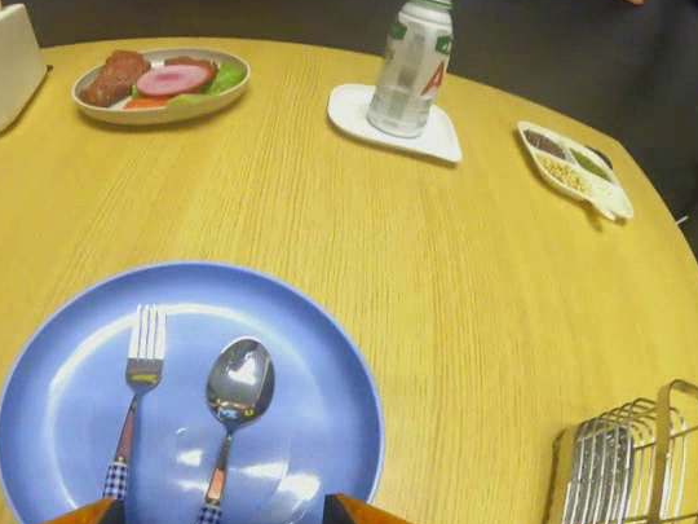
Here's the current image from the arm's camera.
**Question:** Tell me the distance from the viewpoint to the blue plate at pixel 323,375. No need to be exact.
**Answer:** 9 in

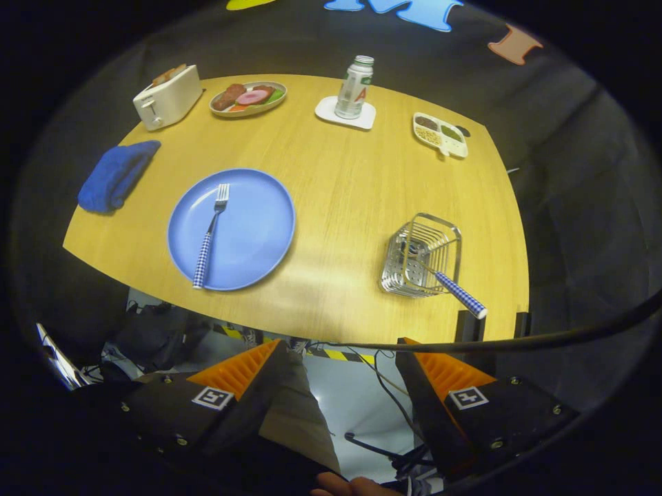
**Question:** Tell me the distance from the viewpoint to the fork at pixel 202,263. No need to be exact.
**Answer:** 11 in

